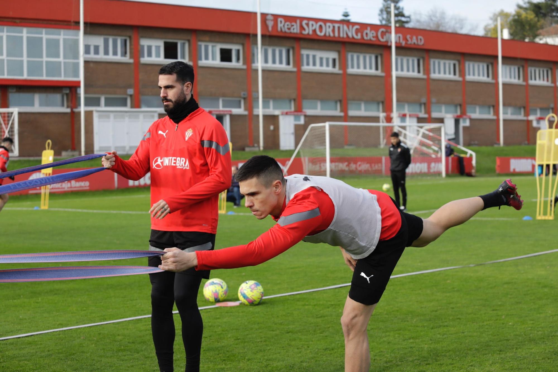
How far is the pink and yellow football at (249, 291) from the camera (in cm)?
747.3
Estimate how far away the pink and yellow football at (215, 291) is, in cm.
772.3
